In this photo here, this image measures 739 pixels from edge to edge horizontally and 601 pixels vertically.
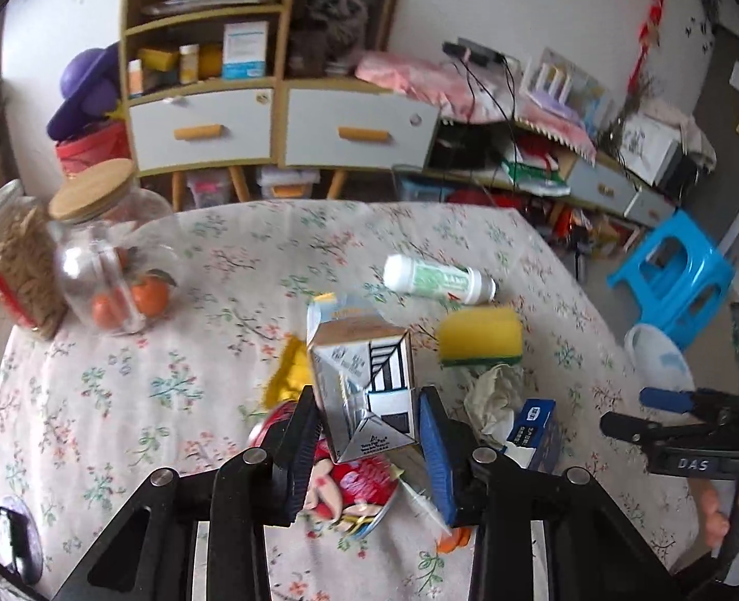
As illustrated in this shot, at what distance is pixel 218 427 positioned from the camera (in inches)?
7.40

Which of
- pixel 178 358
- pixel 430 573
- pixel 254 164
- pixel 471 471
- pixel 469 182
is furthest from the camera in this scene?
pixel 469 182

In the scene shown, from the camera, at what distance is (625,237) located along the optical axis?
1173mm

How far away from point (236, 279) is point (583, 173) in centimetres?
111.4

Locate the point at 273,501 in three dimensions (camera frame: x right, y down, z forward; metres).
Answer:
(-0.023, 0.048, 0.062)

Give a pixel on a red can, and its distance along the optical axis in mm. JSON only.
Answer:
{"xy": [350, 483], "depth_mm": 139}

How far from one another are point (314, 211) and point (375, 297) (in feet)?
0.457

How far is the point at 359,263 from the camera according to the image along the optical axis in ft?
1.060

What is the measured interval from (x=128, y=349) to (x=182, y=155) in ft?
1.999

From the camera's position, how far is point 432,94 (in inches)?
24.95

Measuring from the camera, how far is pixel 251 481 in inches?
2.52

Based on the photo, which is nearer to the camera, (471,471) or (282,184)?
(471,471)

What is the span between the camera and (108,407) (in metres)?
0.172

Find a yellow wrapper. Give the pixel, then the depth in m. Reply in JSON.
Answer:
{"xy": [291, 373], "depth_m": 0.220}

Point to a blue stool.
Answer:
(678, 270)

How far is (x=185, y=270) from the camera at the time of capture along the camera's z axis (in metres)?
0.273

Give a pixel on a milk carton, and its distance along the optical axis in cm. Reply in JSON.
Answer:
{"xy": [363, 379], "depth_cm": 10.5}

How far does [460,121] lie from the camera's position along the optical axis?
68.6cm

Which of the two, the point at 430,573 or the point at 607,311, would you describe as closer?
the point at 430,573

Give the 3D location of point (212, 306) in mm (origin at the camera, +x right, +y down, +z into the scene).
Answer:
(-136, 4, 252)

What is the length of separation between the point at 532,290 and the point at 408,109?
532 mm
